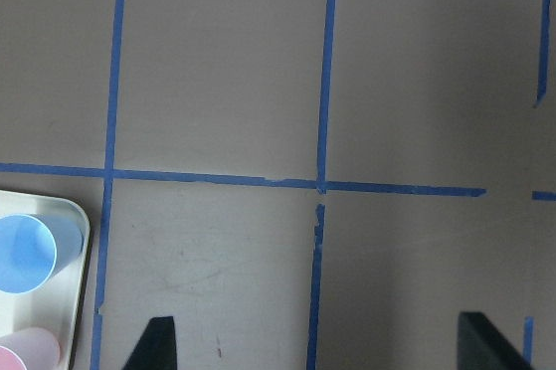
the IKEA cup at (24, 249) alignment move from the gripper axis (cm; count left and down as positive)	(+28, +7)
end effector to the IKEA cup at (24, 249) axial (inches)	13
